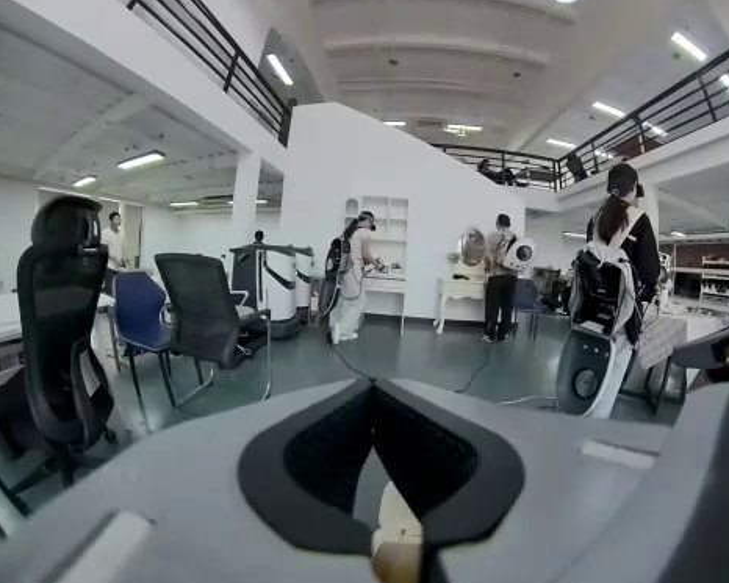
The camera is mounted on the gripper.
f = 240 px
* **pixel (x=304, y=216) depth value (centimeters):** 368.1
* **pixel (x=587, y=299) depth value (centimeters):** 97.3
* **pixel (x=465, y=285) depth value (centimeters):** 316.5
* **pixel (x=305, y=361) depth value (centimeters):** 219.9
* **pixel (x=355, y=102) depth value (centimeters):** 645.9
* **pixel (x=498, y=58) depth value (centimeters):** 366.5
